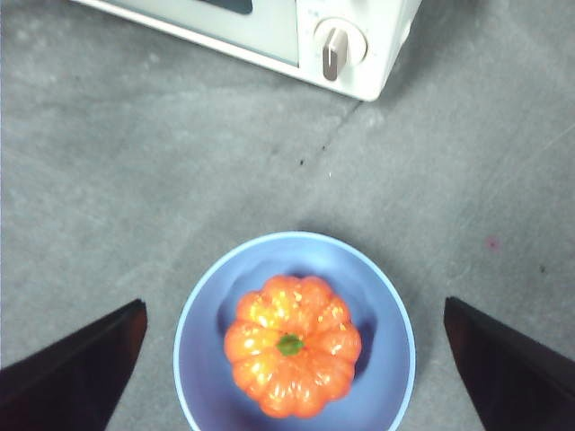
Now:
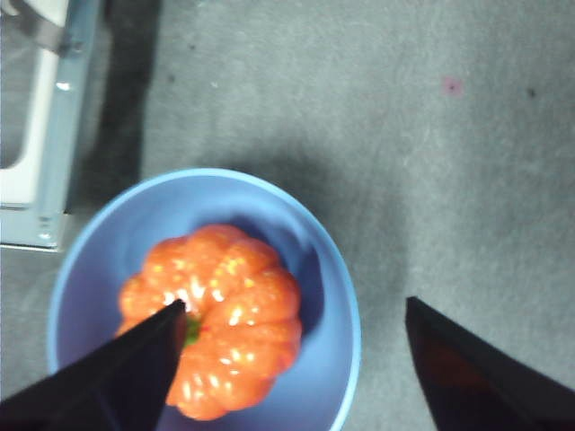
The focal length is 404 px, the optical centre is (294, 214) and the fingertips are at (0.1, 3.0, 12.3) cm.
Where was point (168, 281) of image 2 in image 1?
[288, 305]
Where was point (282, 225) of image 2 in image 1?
[356, 294]
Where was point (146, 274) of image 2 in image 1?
[272, 294]
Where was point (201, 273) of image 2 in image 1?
[313, 308]
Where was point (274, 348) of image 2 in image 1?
[344, 379]
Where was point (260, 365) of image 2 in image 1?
[333, 387]
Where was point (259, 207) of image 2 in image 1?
[343, 275]
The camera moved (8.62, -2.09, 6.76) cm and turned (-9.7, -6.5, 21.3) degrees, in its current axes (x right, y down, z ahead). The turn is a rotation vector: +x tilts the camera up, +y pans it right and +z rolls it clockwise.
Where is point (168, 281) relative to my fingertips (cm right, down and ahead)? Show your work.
Same point in image 1: (288, 305)
Lens distortion: small
With the camera's turn undone = (288, 305) rotated by (9.7, 6.5, -21.3) degrees = (353, 225)
Shift in x = 353 - 168 = 185 px
Pixels from centre = 353 - 294 = 59 px
Depth = (focal length · move right - pixels from centre · move ahead) / shift = (404 · 8.62 - 59 · 6.76) / 185 = (3482.48 - 398.84) / 185 = 3083.64 / 185 = 16.7 cm
Right of the camera = (x - centre x) · depth / focal length = (168 - 294) · 16.7 / 404 = -5.2 cm
Down from the camera = (y - centre y) · depth / focal length = (281 - 214) · 16.7 / 404 = 2.8 cm
Offset = (right, down, depth) - fingertips = (-5.2, 2.8, 16.7) - (0.1, 3.0, 12.3) = (-5.3, -0.2, 4.4) cm
Between the fingers? no
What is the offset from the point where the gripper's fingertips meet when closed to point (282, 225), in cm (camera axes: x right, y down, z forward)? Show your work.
Same point in image 1: (356, 294)
Lens distortion: small
With the camera's turn undone = (356, 294) rotated by (9.7, 6.5, -21.3) degrees = (415, 191)
Shift in x = 415 - 282 = 133 px
Pixels from centre = 415 - 294 = 121 px
Depth = (focal length · move right - pixels from centre · move ahead) / shift = (404 · 8.62 - 121 · 6.76) / 133 = (3482.48 - 817.96) / 133 = 2664.52 / 133 = 20.0 cm
Right of the camera = (x - centre x) · depth / focal length = (282 - 294) · 20.0 / 404 = -0.6 cm
Down from the camera = (y - centre y) · depth / focal length = (225 - 214) · 20.0 / 404 = 0.5 cm
Offset = (right, down, depth) - fingertips = (-0.6, 0.5, 20.0) - (0.1, 3.0, 12.3) = (-0.7, -2.5, 7.7) cm
Between the fingers? no
